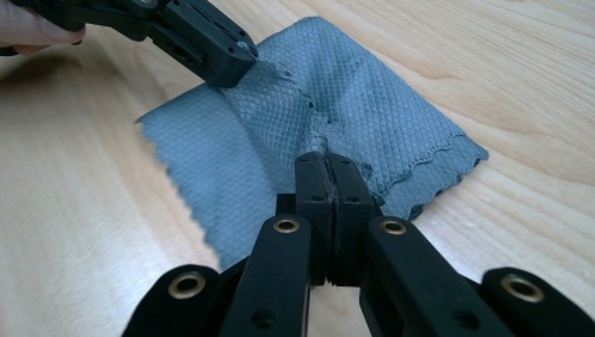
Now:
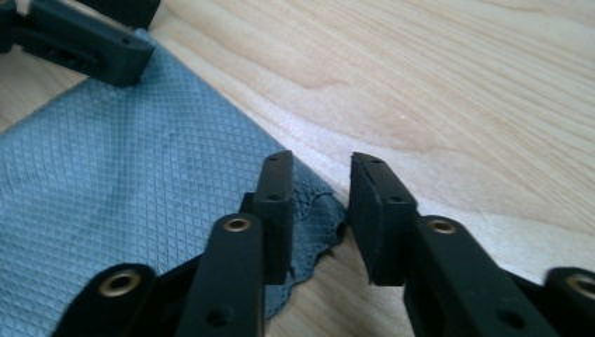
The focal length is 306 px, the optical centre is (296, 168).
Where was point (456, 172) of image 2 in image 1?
[553, 151]
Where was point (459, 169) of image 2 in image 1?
[555, 149]
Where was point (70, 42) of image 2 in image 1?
moved
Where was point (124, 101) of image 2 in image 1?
moved
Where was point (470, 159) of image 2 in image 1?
[565, 144]
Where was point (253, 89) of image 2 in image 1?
hidden
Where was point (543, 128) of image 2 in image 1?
out of view
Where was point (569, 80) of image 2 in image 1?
out of view
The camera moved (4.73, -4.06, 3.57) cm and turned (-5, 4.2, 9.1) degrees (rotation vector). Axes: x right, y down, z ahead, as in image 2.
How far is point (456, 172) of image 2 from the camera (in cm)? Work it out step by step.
Same point in image 1: (553, 151)
Lens distortion: small
Corrected for the turn = (553, 151) rotated by (5, -4.2, -9.1) degrees = (513, 89)
Shift in y = 89 − 172 = -83 px
Pixels from centre = 89 − 168 = -79 px
Depth = (focal length × move down − pixels from centre × move ahead) / shift = (306 × (-4.06) − (-79) × 3.57) / (-83) = (-1242.36 − (-282.03)) / (-83) = -960.33 / (-83) = 11.6 cm
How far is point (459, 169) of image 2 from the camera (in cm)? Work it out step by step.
Same point in image 1: (555, 149)
Lens distortion: small
Corrected for the turn = (555, 149) rotated by (5, -4.2, -9.1) degrees = (514, 86)
Shift in y = 86 − 169 = -83 px
Pixels from centre = 86 − 168 = -82 px
Depth = (focal length × move down − pixels from centre × move ahead) / shift = (306 × (-4.06) − (-82) × 3.57) / (-83) = (-1242.36 − (-292.74)) / (-83) = -949.62 / (-83) = 11.4 cm
